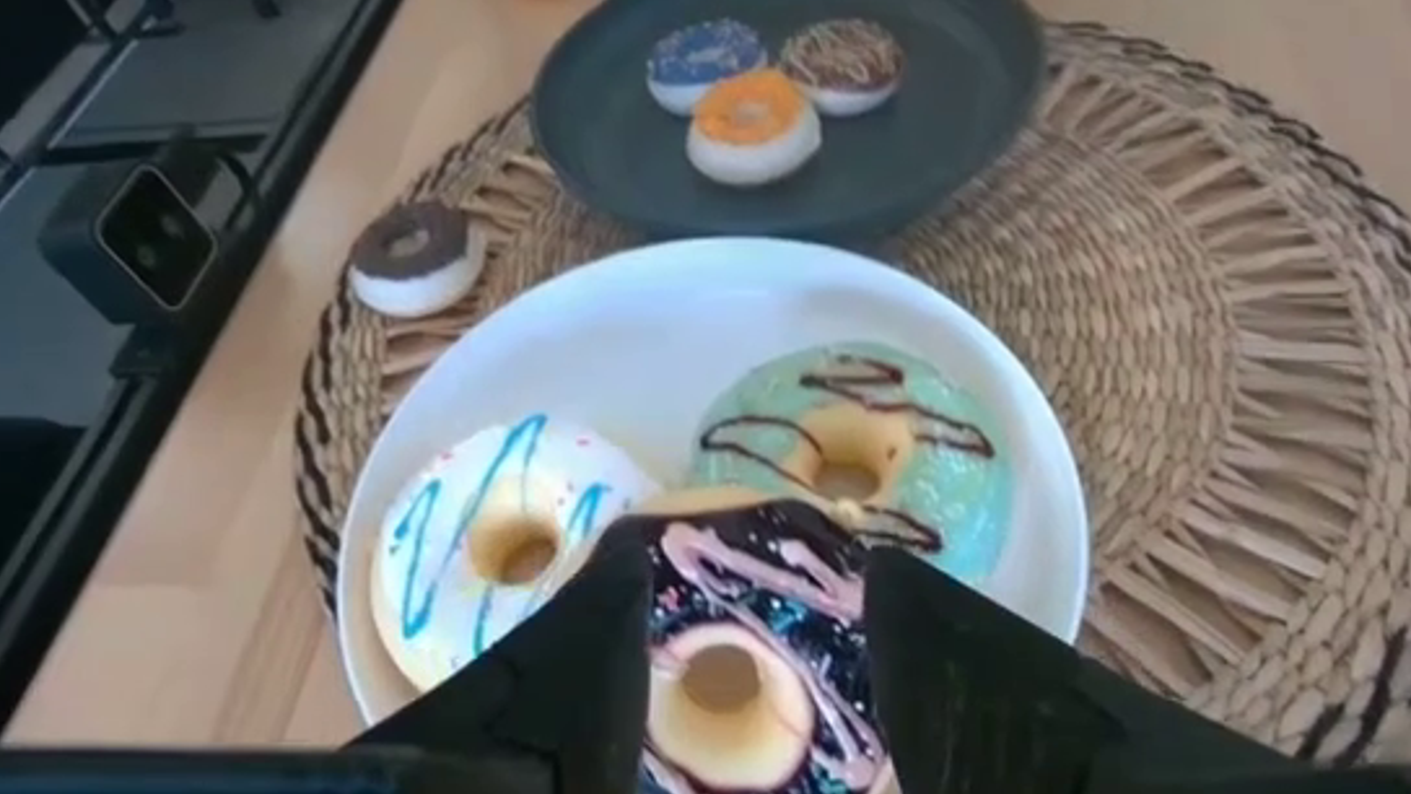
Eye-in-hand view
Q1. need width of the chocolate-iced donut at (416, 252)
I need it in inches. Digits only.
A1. 2

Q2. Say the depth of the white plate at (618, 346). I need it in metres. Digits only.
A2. 0.27

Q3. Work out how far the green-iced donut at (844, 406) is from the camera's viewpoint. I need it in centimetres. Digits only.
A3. 22

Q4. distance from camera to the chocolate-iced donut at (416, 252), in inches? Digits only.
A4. 12

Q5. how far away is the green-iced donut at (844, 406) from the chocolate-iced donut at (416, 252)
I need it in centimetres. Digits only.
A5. 17

